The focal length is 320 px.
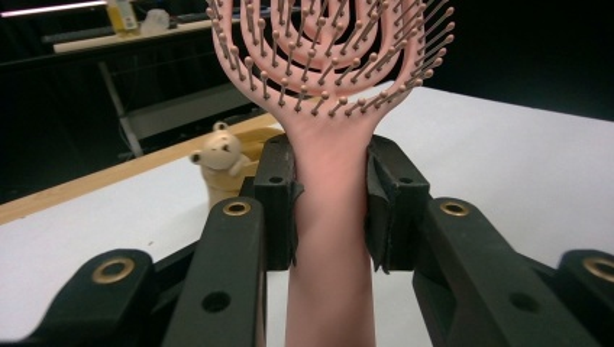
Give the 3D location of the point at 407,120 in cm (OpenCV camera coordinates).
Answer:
(14.5, -7.7, 45.3)

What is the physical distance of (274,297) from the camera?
22.2cm

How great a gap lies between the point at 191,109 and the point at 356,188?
5.831ft

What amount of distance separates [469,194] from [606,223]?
0.329 ft

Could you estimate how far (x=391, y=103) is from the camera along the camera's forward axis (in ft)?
0.32

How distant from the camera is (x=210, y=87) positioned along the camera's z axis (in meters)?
1.76

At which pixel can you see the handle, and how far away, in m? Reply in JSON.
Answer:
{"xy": [329, 217], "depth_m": 0.095}

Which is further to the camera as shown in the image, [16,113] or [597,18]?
[16,113]

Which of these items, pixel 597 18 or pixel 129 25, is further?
pixel 129 25

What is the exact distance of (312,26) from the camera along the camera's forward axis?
9.4 cm

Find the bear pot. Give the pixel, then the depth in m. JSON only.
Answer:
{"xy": [220, 164], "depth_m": 0.218}

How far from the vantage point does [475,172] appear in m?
0.33

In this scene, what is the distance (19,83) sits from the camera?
124.8cm

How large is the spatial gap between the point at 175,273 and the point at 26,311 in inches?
9.97

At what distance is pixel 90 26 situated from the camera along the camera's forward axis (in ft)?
4.28

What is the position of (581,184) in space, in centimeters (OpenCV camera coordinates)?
(26.2, 1.0, 29.7)

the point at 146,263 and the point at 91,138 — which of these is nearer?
the point at 146,263

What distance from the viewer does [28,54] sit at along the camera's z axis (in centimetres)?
114.0

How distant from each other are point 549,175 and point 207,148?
0.33 meters
